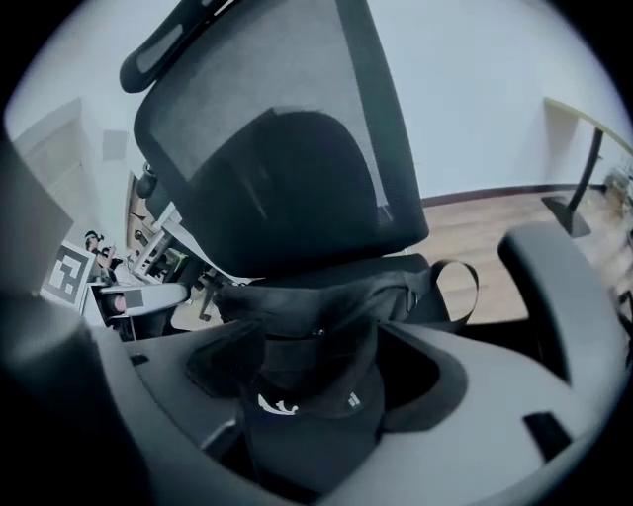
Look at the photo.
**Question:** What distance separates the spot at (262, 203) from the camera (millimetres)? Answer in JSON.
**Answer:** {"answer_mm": 219}

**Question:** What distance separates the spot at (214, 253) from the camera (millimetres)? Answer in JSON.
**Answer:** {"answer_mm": 309}

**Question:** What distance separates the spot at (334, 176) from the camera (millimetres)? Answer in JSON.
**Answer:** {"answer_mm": 182}

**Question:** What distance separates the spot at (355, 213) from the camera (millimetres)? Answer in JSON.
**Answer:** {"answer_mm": 213}

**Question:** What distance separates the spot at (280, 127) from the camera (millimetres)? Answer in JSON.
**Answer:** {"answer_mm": 151}

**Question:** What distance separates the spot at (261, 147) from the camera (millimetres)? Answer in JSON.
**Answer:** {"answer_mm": 168}

